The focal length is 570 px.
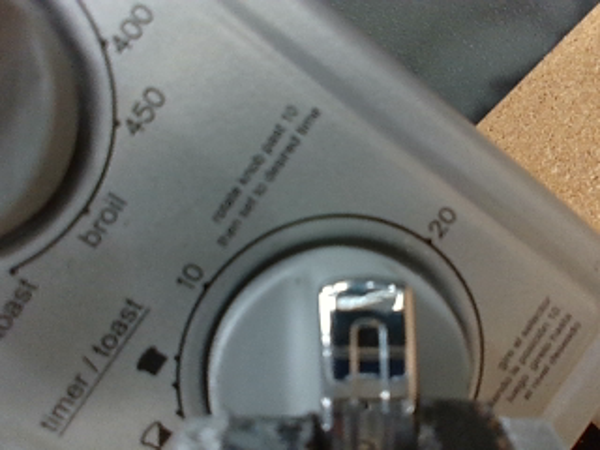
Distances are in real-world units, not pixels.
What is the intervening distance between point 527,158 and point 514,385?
204 millimetres

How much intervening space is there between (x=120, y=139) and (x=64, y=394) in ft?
0.110

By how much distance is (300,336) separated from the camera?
0.074 meters

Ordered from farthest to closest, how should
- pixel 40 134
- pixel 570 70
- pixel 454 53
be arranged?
pixel 454 53, pixel 570 70, pixel 40 134

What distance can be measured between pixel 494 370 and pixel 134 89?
0.063 meters

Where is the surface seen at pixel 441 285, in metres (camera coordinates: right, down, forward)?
(0.019, 0.009, 0.081)

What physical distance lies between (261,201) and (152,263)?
0.016 meters

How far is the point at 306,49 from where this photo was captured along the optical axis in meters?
0.072

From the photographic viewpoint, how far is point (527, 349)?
0.280ft

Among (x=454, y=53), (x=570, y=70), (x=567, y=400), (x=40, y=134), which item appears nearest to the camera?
(x=40, y=134)

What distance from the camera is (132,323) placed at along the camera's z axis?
0.074 metres

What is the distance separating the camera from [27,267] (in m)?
0.071

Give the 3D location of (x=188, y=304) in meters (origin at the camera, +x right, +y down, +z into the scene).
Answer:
(-0.016, 0.011, 0.075)

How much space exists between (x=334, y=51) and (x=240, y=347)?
0.131ft

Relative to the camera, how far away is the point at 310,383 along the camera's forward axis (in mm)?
74

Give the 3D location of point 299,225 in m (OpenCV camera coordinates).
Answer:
(-0.001, 0.000, 0.076)

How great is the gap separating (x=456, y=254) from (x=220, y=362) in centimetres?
3.5

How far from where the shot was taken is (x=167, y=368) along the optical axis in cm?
7.6

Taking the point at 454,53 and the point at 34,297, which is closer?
the point at 34,297

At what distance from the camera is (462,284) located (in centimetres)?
8.1

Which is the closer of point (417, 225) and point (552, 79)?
point (417, 225)

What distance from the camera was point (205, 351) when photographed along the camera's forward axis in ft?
0.250

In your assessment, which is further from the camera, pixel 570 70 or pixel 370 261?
pixel 570 70
